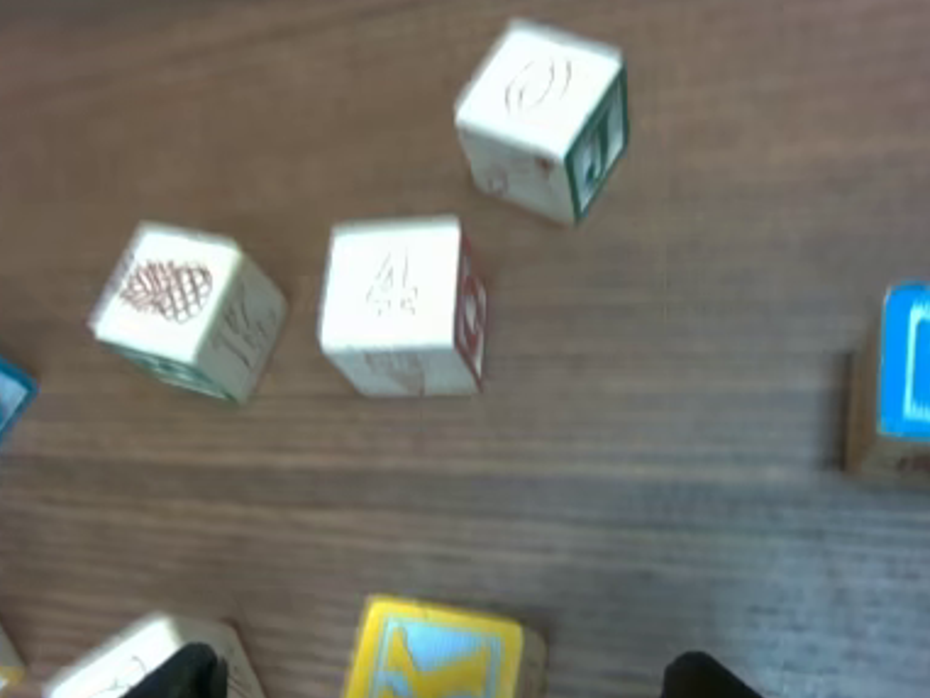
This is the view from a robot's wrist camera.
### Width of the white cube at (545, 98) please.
Approximately 4.3 centimetres.

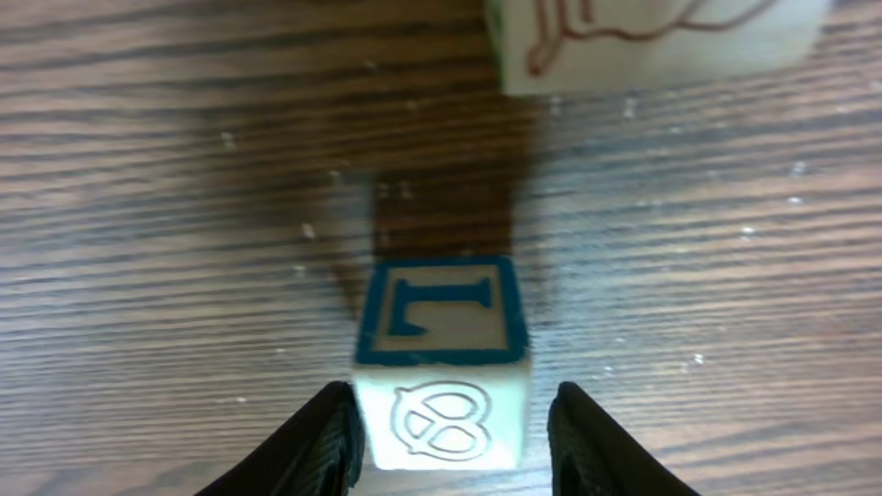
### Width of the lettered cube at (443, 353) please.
Approximately 2.9 centimetres.

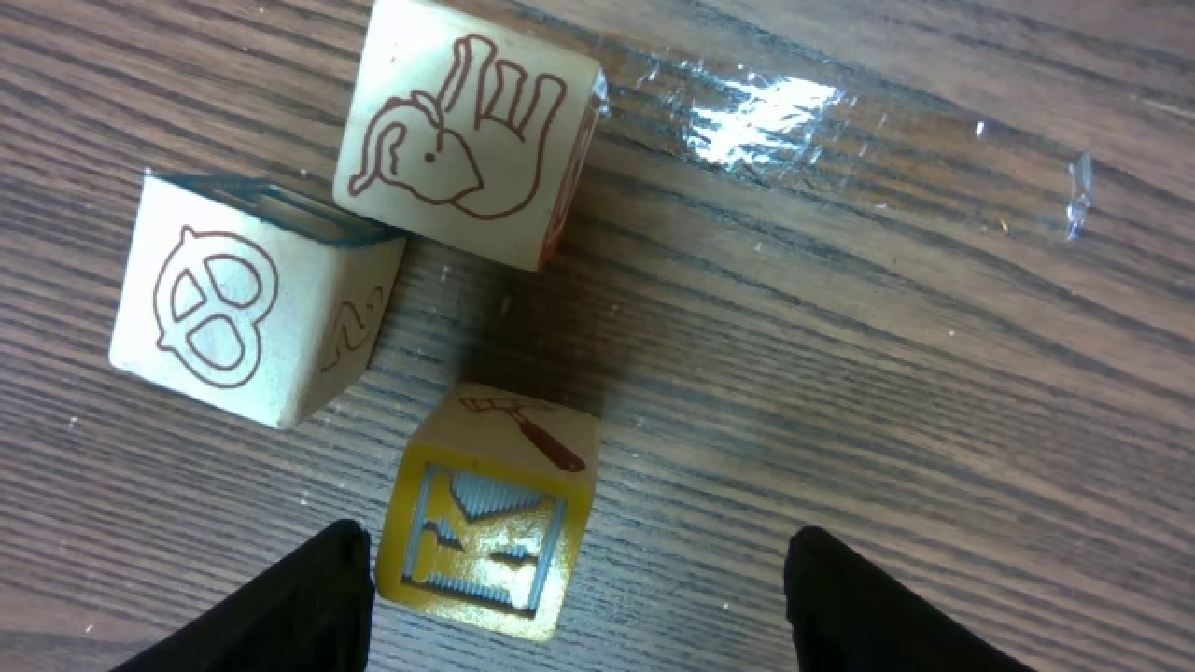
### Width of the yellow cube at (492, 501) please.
Approximately 2.9 centimetres.

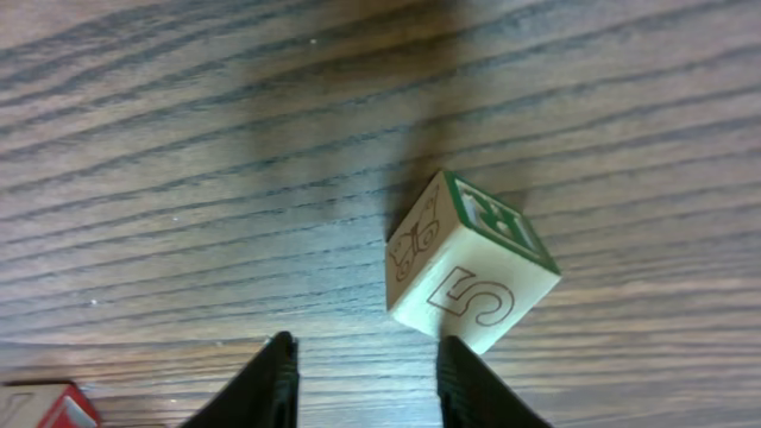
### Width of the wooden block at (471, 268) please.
Approximately 4.0 centimetres.

